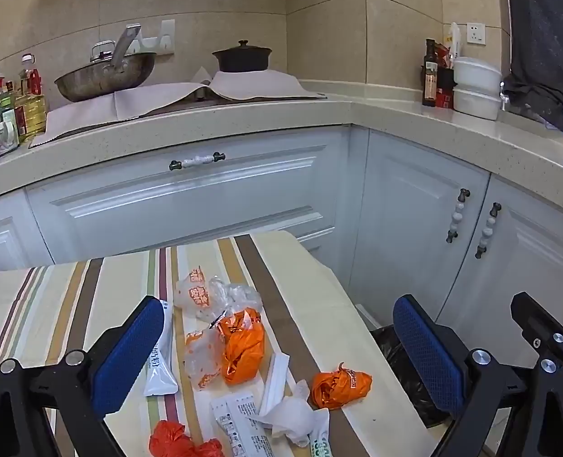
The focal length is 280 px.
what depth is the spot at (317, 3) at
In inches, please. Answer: 31.4 in.
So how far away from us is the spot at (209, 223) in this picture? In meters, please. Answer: 0.658 m.
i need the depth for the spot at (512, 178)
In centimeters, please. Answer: 35.0 cm.
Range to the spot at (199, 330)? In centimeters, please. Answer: 33.3 cm.
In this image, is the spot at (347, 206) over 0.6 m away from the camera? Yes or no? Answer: Yes.
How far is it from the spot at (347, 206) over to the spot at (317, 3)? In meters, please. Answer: 0.784 m.
